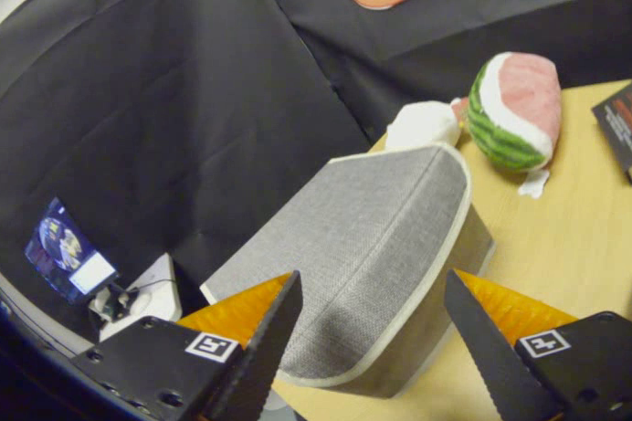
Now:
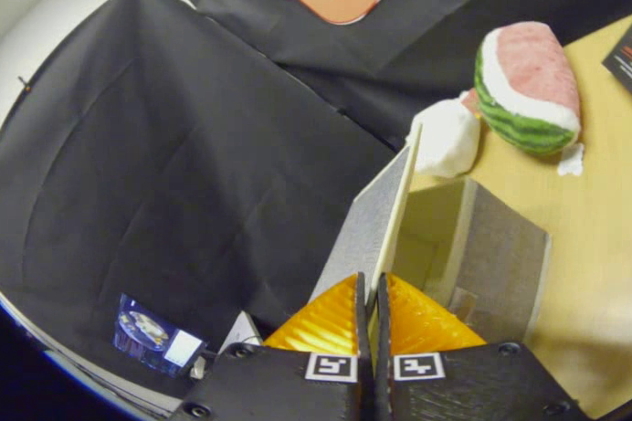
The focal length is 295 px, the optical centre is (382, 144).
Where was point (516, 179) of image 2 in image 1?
[477, 187]
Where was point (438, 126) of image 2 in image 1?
[421, 124]
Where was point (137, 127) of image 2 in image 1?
[139, 45]
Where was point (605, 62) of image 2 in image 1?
[594, 109]
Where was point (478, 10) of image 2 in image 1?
[496, 33]
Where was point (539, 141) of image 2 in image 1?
[511, 154]
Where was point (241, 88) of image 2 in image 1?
[250, 37]
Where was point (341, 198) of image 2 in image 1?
[302, 166]
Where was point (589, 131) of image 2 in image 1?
[558, 164]
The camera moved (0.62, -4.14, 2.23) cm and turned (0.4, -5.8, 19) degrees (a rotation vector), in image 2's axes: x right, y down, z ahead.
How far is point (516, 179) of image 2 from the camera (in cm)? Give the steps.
Same point in image 1: (477, 187)
Lens distortion: too large to triangulate
Estimated depth ≈ 43.5 cm
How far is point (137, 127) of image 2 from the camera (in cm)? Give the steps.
Same point in image 1: (139, 45)
Lens distortion: too large to triangulate
Estimated depth ≈ 78.6 cm
